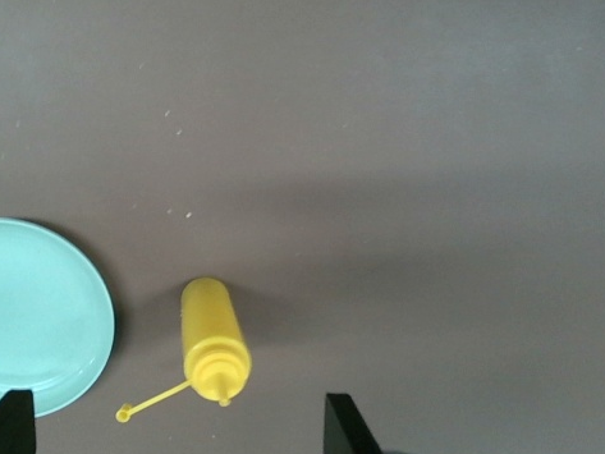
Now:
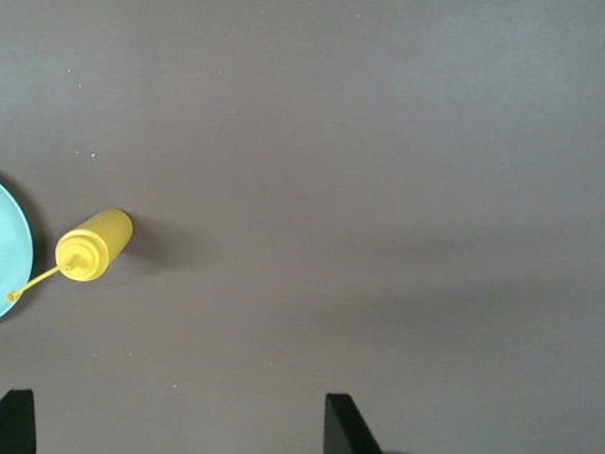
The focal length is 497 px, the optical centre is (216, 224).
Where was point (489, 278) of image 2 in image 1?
[604, 354]
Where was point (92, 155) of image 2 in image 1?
[187, 214]
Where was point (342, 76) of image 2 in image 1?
[480, 135]
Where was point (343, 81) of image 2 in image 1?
[480, 141]
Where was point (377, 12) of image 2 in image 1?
[527, 65]
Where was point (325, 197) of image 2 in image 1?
[446, 268]
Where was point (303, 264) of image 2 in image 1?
[415, 339]
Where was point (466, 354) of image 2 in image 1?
[570, 431]
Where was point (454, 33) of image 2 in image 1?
out of view
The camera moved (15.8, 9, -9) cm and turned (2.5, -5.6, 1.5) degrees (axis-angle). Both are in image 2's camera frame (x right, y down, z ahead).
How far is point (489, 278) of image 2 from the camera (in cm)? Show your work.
Same point in image 1: (604, 354)
Lens distortion: small
With the camera's turn undone = (604, 354) rotated by (-2.5, 5.6, -1.5) degrees = (699, 378)
Shift in x = 699 - 489 = 210 px
Pixels from centre = 699 - 216 = 483 px
Depth = (focal length · move right - pixels from centre · move ahead) / shift = (497 · 15.8 - 483 · (-9)) / 210 = (7852.6 - (-4347)) / 210 = 12199.6 / 210 = 58.1 cm
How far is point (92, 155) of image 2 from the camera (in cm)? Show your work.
Same point in image 1: (187, 214)
Lens distortion: small
With the camera's turn undone = (187, 214) rotated by (-2.5, 5.6, -1.5) degrees = (236, 236)
Shift in x = 236 - 92 = 144 px
Pixels from centre = 236 - 216 = 20 px
Depth = (focal length · move right - pixels from centre · move ahead) / shift = (497 · 15.8 - 20 · (-9)) / 144 = (7852.6 - (-180)) / 144 = 8032.6 / 144 = 55.8 cm
